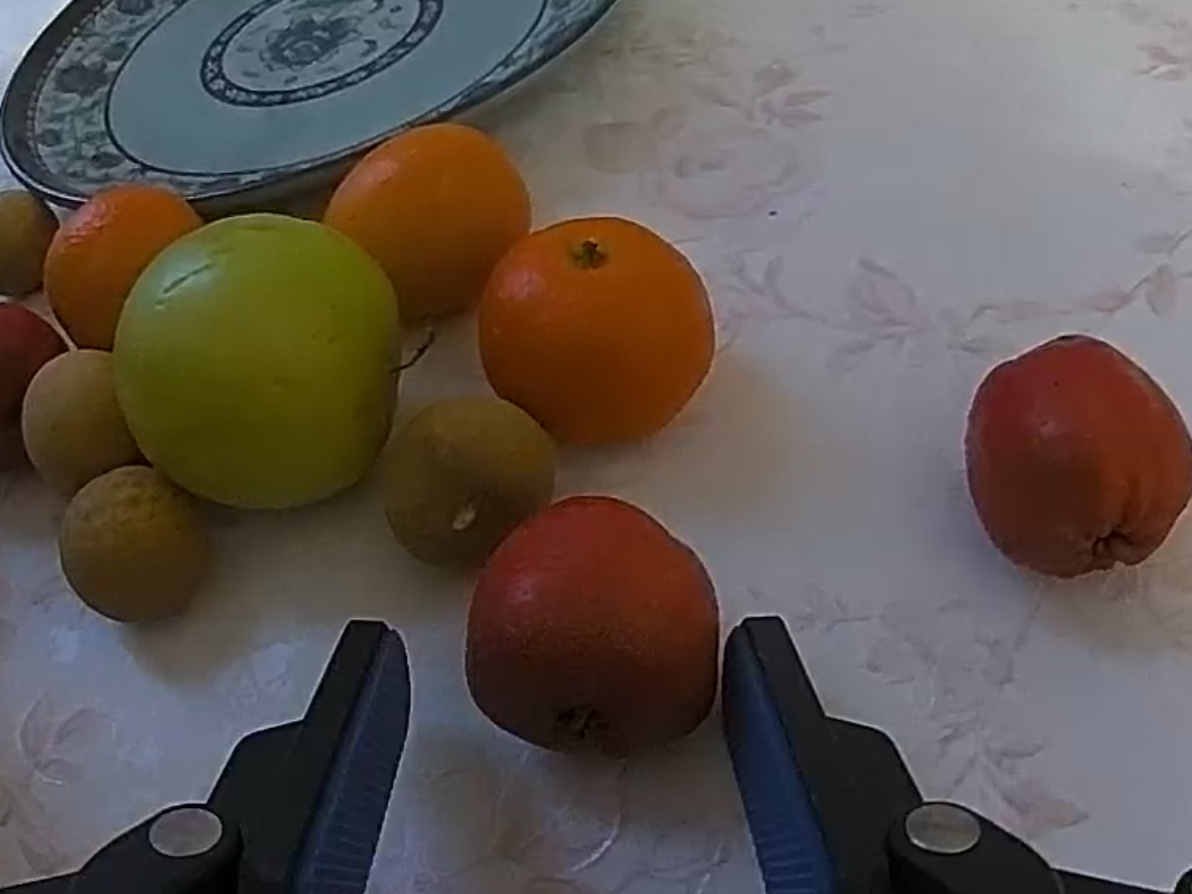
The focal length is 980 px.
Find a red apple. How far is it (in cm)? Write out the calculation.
Pixel: (593, 625)
Opposite edges: (588, 755), (598, 496)
Size in pixels = √((598 - 588)² + (755 - 496)²) = 259 px
Real size ≈ 3.2 cm
Distance from the camera = focal length · real size / size in pixels = 980 · 3.2 / 259 = 12.1 cm
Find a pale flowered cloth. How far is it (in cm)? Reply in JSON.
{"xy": [1045, 94], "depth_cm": 19.3}
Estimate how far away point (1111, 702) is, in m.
0.117
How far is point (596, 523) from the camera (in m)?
0.118
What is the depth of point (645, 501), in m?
0.149
